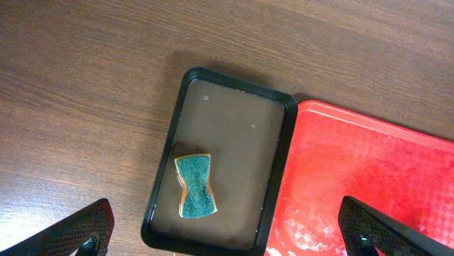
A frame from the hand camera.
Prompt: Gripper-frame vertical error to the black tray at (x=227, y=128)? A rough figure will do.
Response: Down by 98 millimeters.

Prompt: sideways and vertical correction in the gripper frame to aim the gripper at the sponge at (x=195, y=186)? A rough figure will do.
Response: Left by 48 millimeters and down by 160 millimeters.

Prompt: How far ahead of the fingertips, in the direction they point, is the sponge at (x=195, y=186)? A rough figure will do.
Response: 203 millimeters.

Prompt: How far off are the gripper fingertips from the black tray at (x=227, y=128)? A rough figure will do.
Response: 293 millimeters.

